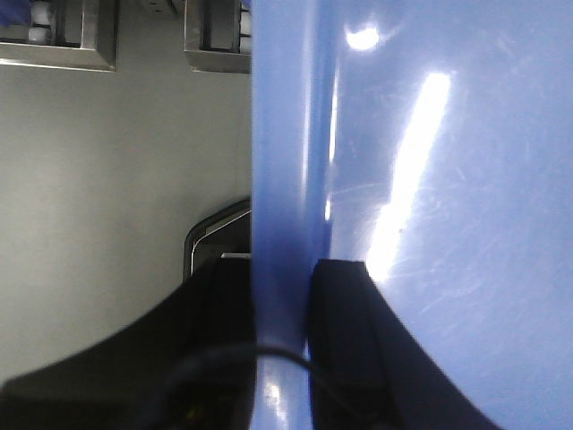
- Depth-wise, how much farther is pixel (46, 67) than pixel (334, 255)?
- 38 inches
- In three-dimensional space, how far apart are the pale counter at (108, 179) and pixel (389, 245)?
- 35 inches
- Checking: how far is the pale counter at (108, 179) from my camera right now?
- 37 inches
